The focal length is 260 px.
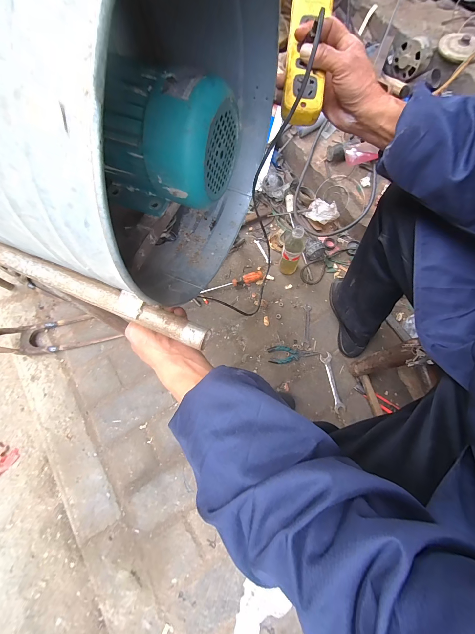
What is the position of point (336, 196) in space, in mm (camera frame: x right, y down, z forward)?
(362, -436, 878)

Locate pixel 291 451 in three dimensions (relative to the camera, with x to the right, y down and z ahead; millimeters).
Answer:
(50, 120, 240)

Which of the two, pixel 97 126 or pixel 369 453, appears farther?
pixel 369 453

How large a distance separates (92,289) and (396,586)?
342 millimetres

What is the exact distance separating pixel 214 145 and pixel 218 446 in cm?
31.1

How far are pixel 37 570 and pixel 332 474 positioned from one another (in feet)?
3.709

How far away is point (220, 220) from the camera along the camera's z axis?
499 millimetres

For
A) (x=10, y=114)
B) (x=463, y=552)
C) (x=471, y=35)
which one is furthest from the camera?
(x=471, y=35)

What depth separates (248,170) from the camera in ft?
1.538

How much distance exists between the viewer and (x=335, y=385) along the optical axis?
2.632 ft

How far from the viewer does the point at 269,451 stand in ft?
0.785

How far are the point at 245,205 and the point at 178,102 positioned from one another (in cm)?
26.6

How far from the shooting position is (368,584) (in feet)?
0.559

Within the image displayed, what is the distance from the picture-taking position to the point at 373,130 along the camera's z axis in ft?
1.133

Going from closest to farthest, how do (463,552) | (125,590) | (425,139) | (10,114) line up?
1. (10,114)
2. (463,552)
3. (425,139)
4. (125,590)

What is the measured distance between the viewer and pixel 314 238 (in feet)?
3.042

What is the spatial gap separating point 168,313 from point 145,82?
9.14 inches

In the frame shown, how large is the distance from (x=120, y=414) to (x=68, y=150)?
79.5 cm

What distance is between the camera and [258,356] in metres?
0.834

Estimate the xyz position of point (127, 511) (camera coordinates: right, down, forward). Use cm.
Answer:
(-28.9, 51.5, 74.5)

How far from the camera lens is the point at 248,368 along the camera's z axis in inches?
32.78

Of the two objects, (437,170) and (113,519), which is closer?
(437,170)
